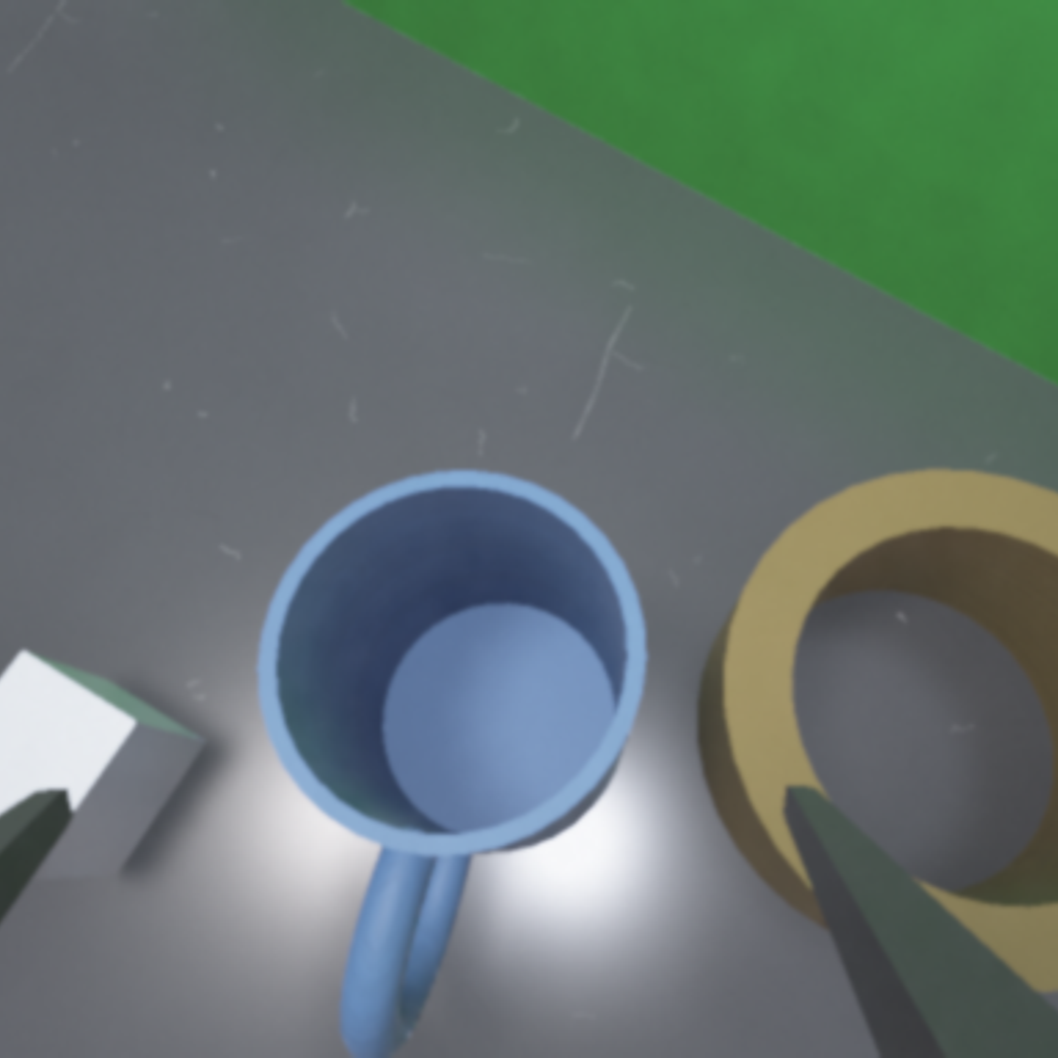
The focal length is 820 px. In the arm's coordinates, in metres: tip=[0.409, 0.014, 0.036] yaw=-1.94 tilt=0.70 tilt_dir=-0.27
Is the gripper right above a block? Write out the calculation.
Block: at (61, 750)
Where the gripper would land if it went straight down: (493, 818)
Gap right in the picture ≈ -0.093 m
Gap up in the picture ≈ 0.013 m
Picture right, in the arm's axes = (cos(yaw), sin(yaw)) = (cos(-1.94), sin(-1.94)) = (-0.361, -0.933)
Picture up, in the arm's axes = (-sin(yaw), cos(yaw)) = (0.933, -0.361)
Move = gap right · picture right + gap up · picture up = -0.093 · (-0.361, -0.933) + 0.013 · (0.933, -0.361) = (0.046, 0.082) m
New position = tip + move = (0.409, 0.014) + (0.046, 0.082) = (0.455, 0.096) m
Length of the move = √(0.046² + 0.082²) = 0.094 m
Lined up (within 0.02 m)? 0.094 ≥ 0.02, so no
